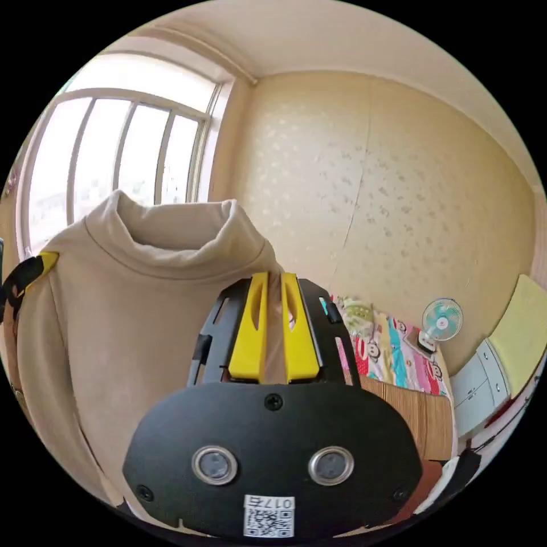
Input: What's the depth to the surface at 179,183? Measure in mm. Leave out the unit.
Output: 1482
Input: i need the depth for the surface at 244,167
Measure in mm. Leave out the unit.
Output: 1693
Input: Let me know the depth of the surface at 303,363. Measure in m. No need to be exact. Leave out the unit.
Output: 0.06
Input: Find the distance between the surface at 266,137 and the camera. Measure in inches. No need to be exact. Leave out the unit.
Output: 56
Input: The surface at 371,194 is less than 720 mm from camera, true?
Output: No.
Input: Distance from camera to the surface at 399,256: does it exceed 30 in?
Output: Yes.
